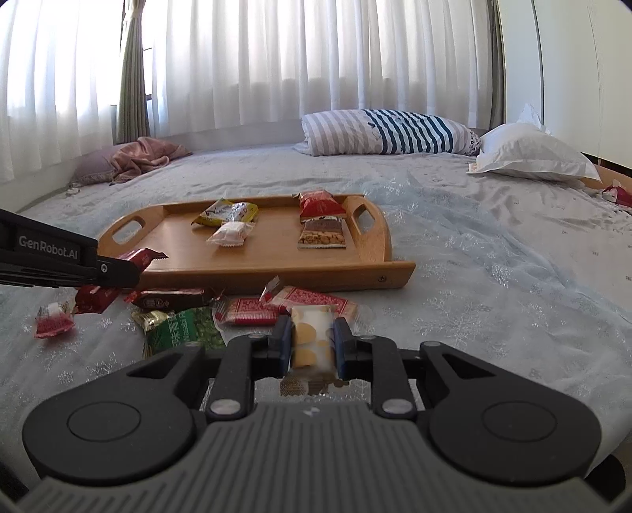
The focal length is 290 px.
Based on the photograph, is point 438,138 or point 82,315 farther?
point 438,138

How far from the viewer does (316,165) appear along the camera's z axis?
0.973 meters

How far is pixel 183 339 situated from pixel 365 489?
167 mm

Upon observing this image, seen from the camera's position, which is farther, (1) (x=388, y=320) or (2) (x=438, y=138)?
(2) (x=438, y=138)

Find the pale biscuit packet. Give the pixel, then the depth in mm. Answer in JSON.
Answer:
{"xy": [314, 339], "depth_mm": 119}

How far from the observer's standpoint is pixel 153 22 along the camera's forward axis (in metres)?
1.243

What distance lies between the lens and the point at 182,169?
1.062 m

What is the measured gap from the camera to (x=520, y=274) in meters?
0.266

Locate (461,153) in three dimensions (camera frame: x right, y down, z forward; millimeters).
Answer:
(732, -481, 1268)

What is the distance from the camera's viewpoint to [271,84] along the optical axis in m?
1.532

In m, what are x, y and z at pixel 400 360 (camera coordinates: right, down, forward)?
(0.026, 0.032, 0.079)

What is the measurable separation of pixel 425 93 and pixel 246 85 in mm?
1084

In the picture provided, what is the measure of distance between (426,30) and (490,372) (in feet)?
6.534

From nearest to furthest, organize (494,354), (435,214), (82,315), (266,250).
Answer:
1. (494,354)
2. (82,315)
3. (266,250)
4. (435,214)

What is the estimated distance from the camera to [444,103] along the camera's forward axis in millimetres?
1542

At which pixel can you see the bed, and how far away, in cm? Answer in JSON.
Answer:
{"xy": [494, 253], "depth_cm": 31.4}

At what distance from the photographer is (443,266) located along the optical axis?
29.2cm

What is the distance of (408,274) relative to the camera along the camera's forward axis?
26.0 centimetres

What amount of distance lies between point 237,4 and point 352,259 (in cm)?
185.7
